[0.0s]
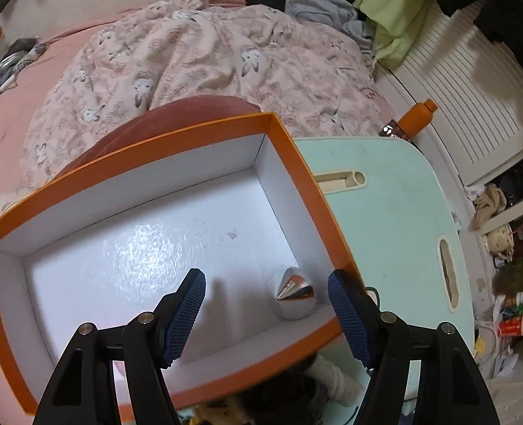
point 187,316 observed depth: 83 mm
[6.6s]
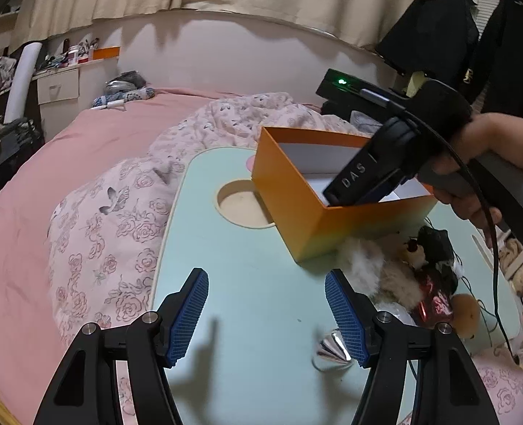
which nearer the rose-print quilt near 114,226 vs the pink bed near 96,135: the rose-print quilt
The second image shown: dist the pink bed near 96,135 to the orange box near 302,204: 864 mm
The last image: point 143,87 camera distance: 1049 mm
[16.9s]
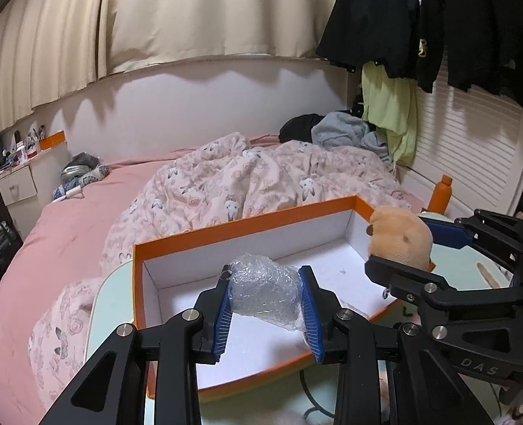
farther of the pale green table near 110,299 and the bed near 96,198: the bed
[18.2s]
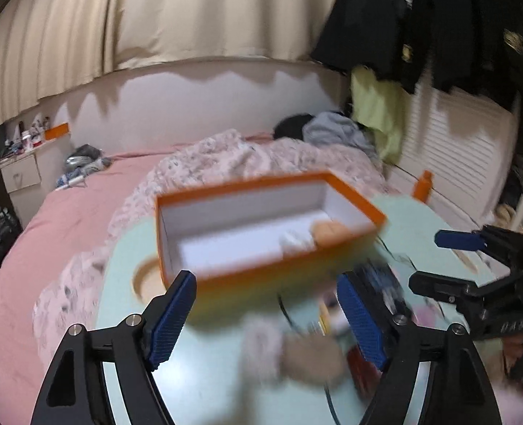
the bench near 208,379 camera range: 143 mm
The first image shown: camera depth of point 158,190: 149 mm
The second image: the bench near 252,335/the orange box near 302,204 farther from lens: the orange box
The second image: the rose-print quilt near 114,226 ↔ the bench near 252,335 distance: 217 mm
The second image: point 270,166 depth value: 205 mm
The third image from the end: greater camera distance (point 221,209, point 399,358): point 221,209
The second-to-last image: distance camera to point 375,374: 43 mm
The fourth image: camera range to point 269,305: 206 mm
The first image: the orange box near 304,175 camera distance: 129 mm
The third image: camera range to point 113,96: 941 mm
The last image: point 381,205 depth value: 361 mm
